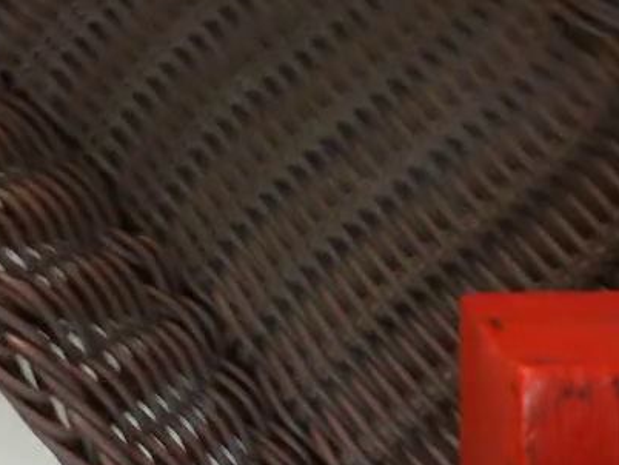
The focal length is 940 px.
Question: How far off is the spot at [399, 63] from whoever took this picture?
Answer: Looks like 25.2 cm.

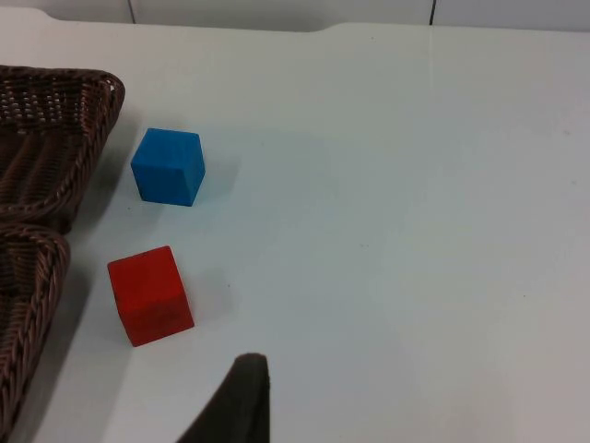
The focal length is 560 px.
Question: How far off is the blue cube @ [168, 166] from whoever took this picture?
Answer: Looks like 48.9 cm.

